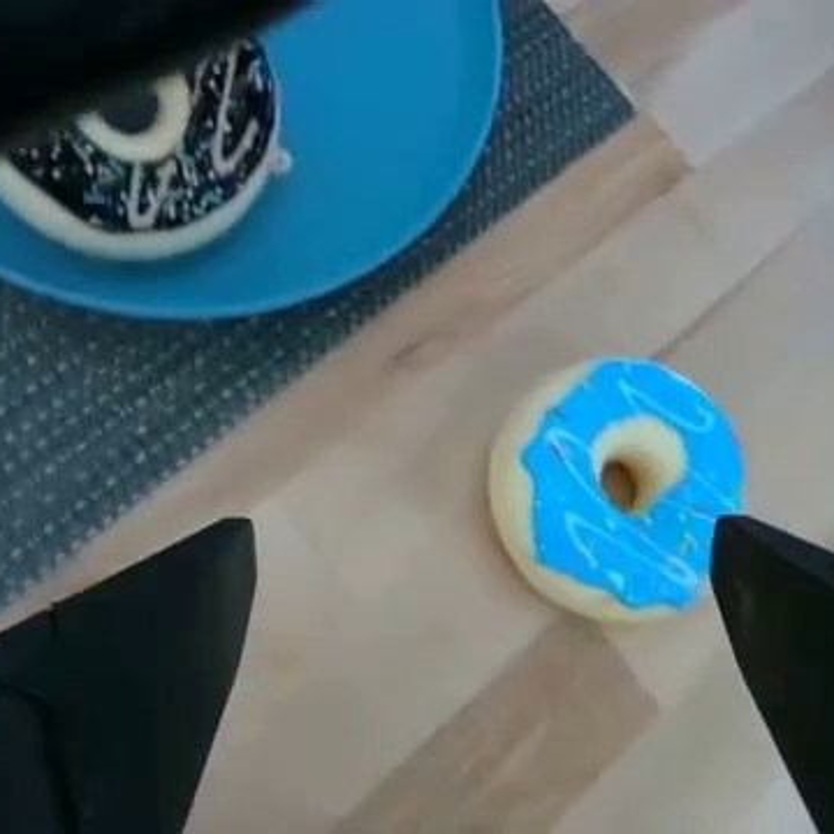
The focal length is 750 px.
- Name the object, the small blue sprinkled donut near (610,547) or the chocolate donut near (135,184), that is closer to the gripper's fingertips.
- The small blue sprinkled donut.
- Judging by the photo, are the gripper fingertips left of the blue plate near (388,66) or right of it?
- Right.
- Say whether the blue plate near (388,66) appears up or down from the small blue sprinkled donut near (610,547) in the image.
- Up.
